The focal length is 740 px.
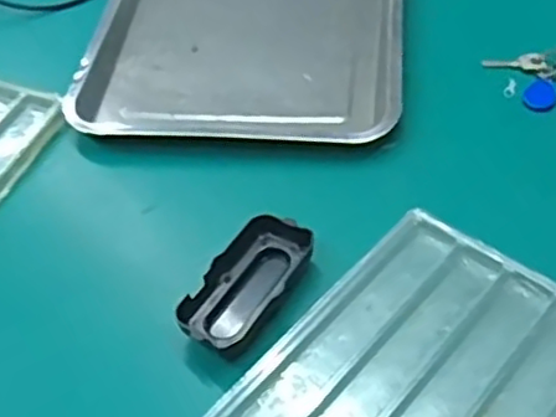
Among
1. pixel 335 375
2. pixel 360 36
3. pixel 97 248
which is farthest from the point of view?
pixel 360 36

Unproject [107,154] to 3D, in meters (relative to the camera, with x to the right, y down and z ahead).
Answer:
(-0.143, -0.045, 0.626)

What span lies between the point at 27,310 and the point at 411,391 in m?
0.315

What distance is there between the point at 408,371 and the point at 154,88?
351mm

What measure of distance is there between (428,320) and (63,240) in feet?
0.988

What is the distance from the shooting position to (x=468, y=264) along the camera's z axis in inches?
20.28

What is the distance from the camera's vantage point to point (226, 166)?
630mm

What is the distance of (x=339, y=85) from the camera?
65.8 cm

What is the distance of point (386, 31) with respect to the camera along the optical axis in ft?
2.213

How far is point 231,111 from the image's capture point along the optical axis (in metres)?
0.648

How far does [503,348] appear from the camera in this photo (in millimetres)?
475

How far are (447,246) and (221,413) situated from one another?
19.7cm

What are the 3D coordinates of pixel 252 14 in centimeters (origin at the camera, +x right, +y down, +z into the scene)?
(-2.5, -19.2, 74.0)

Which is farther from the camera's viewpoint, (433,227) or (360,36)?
(360,36)

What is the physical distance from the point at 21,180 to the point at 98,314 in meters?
0.126

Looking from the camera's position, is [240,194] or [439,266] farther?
[240,194]

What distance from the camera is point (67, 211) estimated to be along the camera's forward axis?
608 mm

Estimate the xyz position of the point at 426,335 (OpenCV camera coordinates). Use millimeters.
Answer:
(99, 85, 488)

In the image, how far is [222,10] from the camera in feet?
2.441

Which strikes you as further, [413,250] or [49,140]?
[49,140]

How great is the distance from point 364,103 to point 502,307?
0.738 feet

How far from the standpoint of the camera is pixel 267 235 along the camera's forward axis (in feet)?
1.747

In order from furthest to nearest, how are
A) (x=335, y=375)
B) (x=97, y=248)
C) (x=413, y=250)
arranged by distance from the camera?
(x=97, y=248) > (x=413, y=250) > (x=335, y=375)
